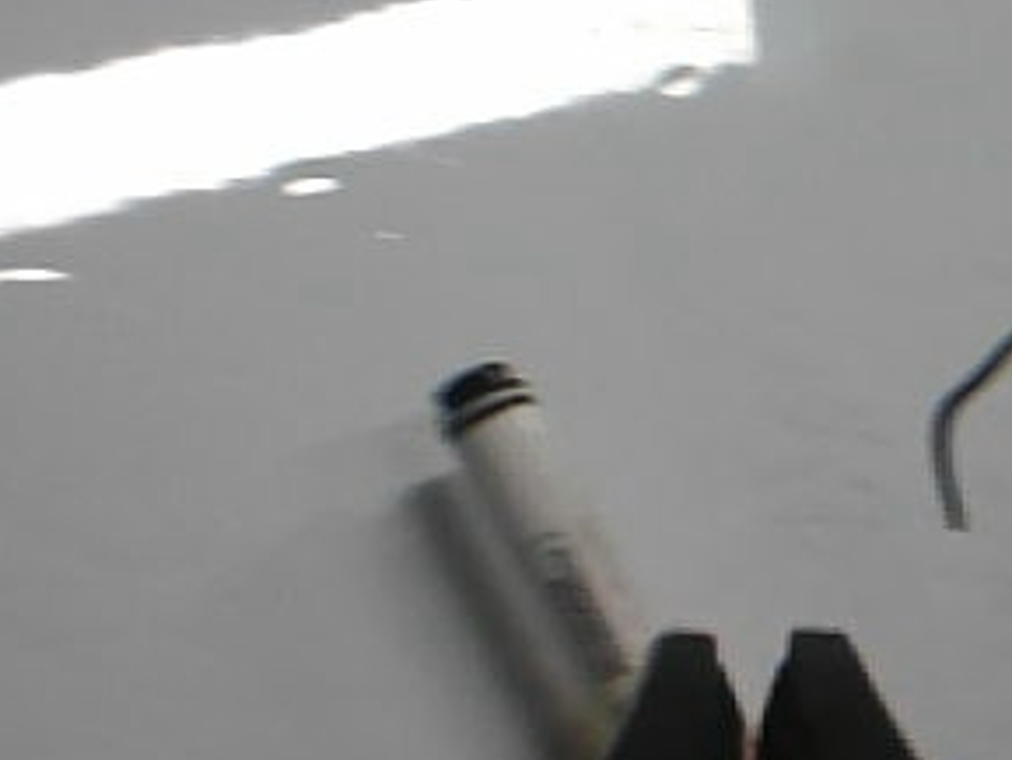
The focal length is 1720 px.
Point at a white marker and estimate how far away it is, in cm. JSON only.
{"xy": [491, 422], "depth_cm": 26.1}
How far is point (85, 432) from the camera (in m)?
0.260
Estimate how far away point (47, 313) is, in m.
0.266
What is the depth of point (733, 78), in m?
0.335
